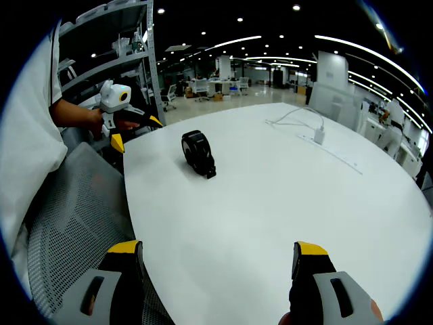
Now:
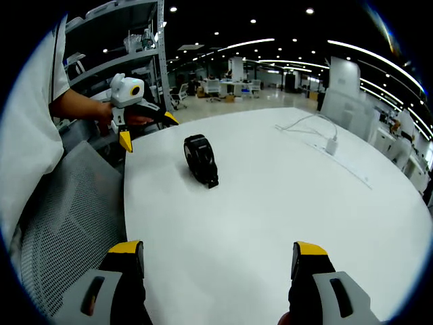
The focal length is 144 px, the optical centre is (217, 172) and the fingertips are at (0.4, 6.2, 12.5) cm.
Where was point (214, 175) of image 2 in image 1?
[212, 166]
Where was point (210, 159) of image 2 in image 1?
[207, 152]
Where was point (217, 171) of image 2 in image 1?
[214, 163]
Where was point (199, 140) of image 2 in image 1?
[196, 135]
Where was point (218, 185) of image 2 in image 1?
[216, 175]
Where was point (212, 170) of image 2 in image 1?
[209, 163]
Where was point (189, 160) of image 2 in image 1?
[187, 155]
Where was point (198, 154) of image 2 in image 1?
[196, 148]
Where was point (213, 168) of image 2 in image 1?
[210, 161]
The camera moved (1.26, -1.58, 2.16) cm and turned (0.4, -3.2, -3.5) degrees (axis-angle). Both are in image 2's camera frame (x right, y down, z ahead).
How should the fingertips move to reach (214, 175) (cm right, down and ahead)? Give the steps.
In image 1: (212, 166)
Lens distortion: small
Without the rotation = (212, 166) rotated by (-0.4, 3.2, 3.5) degrees = (220, 167)
Shift in y = 167 - 175 = -8 px, too small to triangulate
Estimated depth ≈ 29.2 cm
Right of the camera = (x - centre x) * depth / focal length = (214 - 217) * 29.2 / 144 = -0.6 cm
Down from the camera = (y - centre y) * depth / focal length = (175 - 172) * 29.2 / 144 = 0.6 cm
From the fingertips = (right, down, depth) - fingertips = (-0.6, 0.6, 29.2) - (0.4, 6.2, 12.5) = (-1.0, -5.6, 16.7) cm
Would closing now pinch that exact spot? no
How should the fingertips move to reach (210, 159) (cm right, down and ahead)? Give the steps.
In image 1: (207, 152)
Lens distortion: small
Without the rotation = (207, 152) rotated by (-0.4, 3.2, 3.5) degrees = (216, 153)
Shift in x = 216 - 210 = 6 px, too small to triangulate
Estimated depth ≈ 28.3 cm
Right of the camera = (x - centre x) * depth / focal length = (210 - 217) * 28.3 / 144 = -1.4 cm
Down from the camera = (y - centre y) * depth / focal length = (159 - 172) * 28.3 / 144 = -2.6 cm
From the fingertips = (right, down, depth) - fingertips = (-1.4, -2.6, 28.3) - (0.4, 6.2, 12.5) = (-1.8, -8.8, 15.8) cm
Would closing now pinch that exact spot? no
